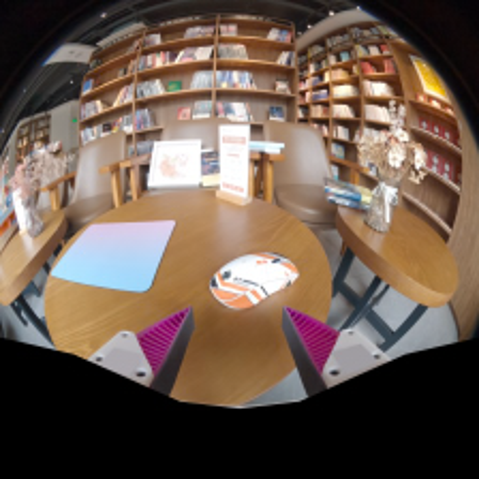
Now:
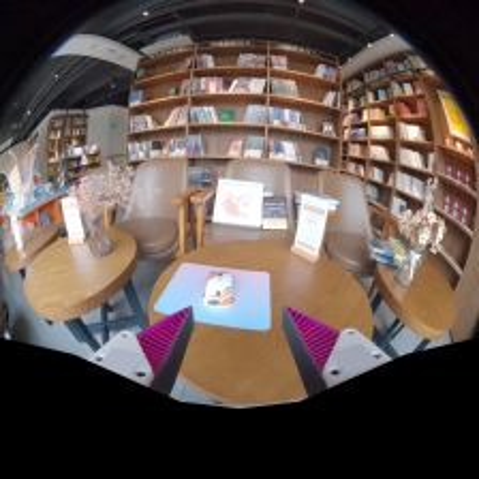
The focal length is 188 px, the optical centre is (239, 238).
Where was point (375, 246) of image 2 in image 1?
[333, 186]
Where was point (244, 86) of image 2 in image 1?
[191, 55]
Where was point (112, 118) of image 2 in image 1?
[72, 113]
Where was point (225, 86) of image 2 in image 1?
[171, 58]
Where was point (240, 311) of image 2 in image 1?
[124, 267]
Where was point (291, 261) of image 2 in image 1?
[214, 208]
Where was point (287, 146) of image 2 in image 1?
[237, 107]
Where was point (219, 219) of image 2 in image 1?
[155, 182]
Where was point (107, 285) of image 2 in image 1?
[32, 260]
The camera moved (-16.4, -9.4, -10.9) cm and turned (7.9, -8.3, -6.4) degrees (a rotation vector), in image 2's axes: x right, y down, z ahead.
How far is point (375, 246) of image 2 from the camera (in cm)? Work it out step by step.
In image 1: (333, 186)
Lens distortion: too large to triangulate
Depth ≈ 63.8 cm
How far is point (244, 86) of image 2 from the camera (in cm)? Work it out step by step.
In image 1: (191, 55)
Lens distortion: too large to triangulate
Depth ≈ 147.9 cm
